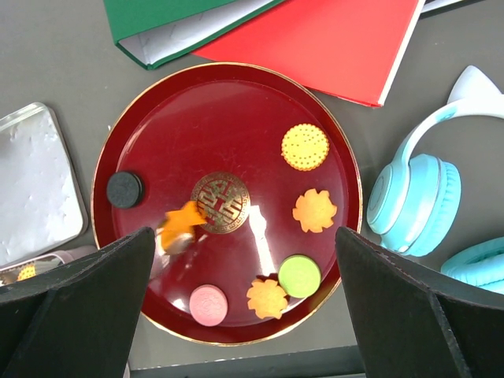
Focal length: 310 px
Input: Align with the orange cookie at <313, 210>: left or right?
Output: It's right for the orange cookie at <313, 210>.
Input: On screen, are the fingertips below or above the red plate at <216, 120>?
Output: The fingertips appear below the red plate at <216, 120> in the frame.
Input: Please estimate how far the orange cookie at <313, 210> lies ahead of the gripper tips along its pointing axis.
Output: Still 10.5cm.
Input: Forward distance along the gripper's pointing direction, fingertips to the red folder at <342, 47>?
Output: About 22.3cm along the axis.
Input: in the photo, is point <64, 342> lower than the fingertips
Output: Yes.
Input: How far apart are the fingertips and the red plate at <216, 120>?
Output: 22.9cm.
